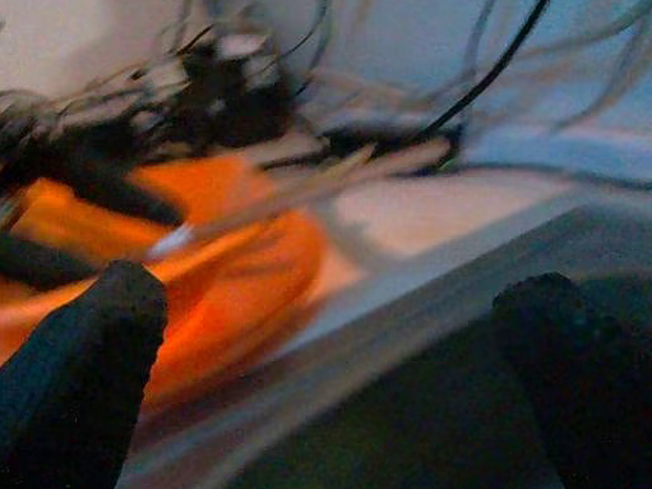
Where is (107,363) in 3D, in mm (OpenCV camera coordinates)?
(-32, 17, 72)

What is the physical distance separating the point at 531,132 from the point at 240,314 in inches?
12.30

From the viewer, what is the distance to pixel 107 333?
72 millimetres

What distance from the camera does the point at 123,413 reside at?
0.258 ft

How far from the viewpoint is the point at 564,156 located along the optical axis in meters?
0.41

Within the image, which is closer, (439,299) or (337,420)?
(337,420)

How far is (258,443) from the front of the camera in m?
0.19

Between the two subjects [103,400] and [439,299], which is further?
[439,299]

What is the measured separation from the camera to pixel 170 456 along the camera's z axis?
0.18m

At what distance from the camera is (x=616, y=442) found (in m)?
0.07

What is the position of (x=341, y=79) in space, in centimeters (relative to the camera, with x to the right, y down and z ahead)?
(1.7, -19.0, 59.1)

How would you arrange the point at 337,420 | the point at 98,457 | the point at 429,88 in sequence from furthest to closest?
the point at 429,88
the point at 337,420
the point at 98,457

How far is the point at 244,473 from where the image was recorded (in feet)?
0.60

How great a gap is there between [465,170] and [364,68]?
0.599 ft

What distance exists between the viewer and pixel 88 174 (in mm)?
232

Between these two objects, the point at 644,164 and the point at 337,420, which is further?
the point at 644,164

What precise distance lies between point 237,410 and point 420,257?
0.524ft

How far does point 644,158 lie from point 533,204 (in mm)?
85

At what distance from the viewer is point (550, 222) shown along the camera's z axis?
0.34 metres

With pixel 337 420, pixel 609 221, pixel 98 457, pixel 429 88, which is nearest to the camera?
pixel 98 457

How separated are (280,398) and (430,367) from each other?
79 mm

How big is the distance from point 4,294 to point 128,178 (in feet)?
0.25

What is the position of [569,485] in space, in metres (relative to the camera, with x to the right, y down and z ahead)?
(0.038, 0.038, 0.081)
